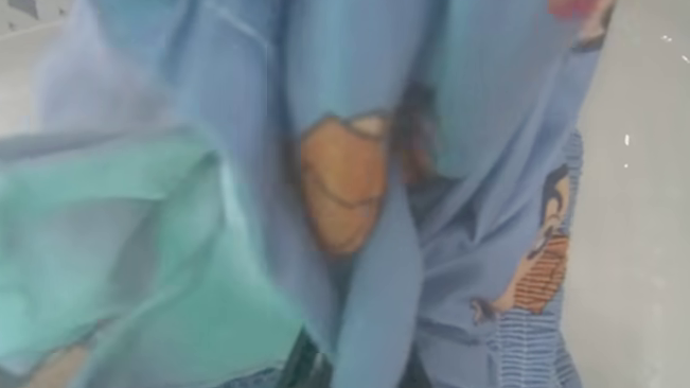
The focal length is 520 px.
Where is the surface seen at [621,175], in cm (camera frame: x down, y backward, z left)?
(-0.5, -13.2, -7.2)

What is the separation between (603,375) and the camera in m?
0.14

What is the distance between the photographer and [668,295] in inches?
5.28

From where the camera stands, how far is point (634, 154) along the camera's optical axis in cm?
13.1

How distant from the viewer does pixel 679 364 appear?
0.14 m

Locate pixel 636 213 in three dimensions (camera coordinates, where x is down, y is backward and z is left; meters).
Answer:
(0.005, -0.133, -0.076)

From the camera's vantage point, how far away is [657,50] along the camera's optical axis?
0.12 m

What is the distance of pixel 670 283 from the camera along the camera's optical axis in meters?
0.13

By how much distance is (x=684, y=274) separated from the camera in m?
0.13

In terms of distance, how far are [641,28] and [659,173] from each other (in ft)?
0.12

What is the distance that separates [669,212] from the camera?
131 mm

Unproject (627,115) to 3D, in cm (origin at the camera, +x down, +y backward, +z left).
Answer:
(-2.0, -12.9, -7.2)

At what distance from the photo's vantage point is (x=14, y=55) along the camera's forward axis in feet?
0.40
